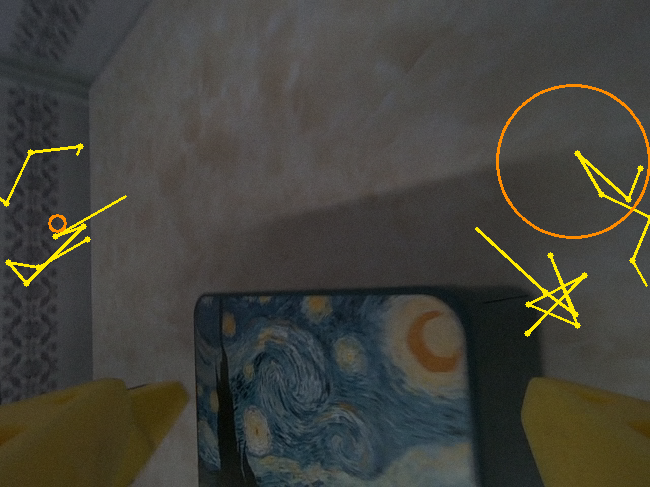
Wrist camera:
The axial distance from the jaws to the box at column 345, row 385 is 4.7 cm.
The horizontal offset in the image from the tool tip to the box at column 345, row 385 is 0.8 cm right.
